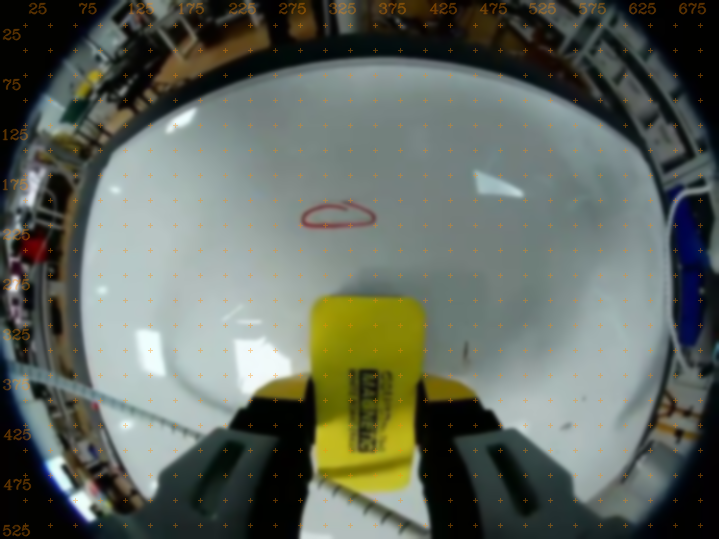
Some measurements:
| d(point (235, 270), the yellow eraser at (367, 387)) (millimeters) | 105 |
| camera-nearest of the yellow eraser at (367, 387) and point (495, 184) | yellow eraser at (367, 387) |
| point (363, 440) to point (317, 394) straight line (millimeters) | 30 |
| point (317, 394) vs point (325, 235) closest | point (317, 394) |
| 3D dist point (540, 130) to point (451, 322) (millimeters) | 185 |
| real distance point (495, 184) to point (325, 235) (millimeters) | 115 |
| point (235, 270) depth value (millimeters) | 132 |
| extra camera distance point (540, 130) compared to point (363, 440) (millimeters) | 47 |
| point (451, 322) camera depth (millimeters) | 126 |
